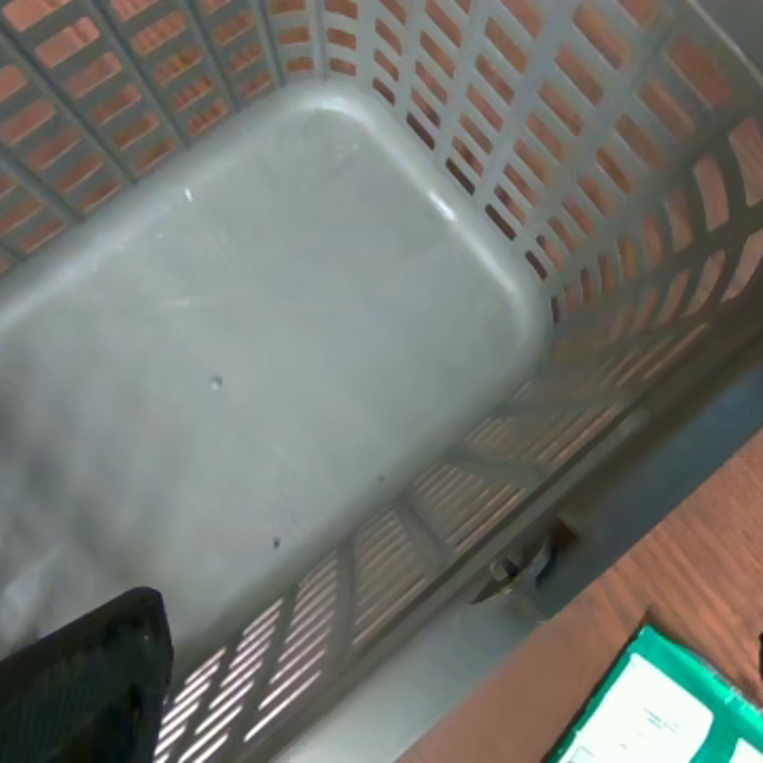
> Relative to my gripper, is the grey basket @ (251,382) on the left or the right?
left
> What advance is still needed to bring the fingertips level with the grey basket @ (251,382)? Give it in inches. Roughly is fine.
12 inches
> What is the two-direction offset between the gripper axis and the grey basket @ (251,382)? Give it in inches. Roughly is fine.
left by 5 inches; down by 4 inches
